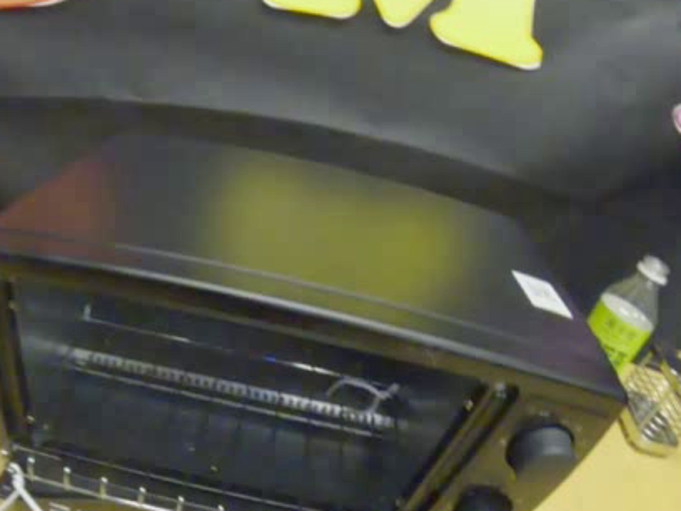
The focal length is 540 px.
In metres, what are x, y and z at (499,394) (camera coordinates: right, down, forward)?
(0.075, 0.069, 0.234)

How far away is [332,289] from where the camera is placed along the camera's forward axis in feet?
0.770

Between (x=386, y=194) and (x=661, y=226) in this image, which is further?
(x=661, y=226)

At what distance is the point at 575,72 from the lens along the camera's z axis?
2.164 ft

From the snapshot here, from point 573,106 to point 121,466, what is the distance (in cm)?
73.2

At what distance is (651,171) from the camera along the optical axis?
0.725m

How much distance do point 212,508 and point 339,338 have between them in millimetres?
152

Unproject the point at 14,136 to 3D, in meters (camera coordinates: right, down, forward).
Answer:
(-0.416, -0.216, 0.618)

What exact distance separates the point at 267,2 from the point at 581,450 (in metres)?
0.622

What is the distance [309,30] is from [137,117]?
249mm

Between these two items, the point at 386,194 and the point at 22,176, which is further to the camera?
the point at 22,176

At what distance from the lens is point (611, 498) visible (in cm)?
42.1

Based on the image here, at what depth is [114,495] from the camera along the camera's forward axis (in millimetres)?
262

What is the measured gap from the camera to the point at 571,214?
2.475 ft

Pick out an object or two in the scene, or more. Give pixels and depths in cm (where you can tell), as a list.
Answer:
- toaster oven (289, 339)
- small bottle (623, 314): 49.5 cm
- little wire basket (665, 403)
- wire rack (222, 398)

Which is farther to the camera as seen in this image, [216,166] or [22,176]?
[22,176]

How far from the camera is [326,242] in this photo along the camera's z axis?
279mm

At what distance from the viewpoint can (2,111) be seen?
600 mm
